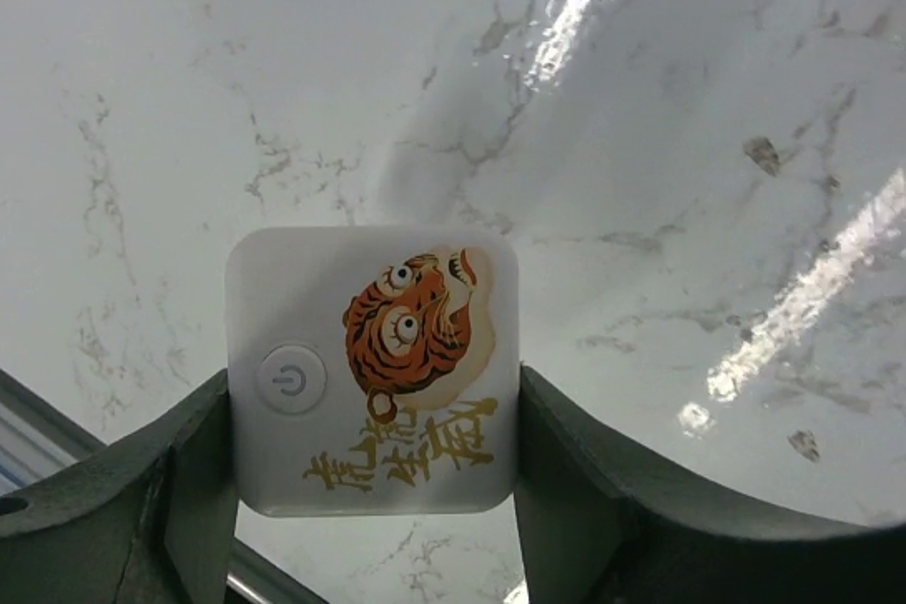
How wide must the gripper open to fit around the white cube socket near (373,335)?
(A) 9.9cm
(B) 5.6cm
(B) 5.6cm
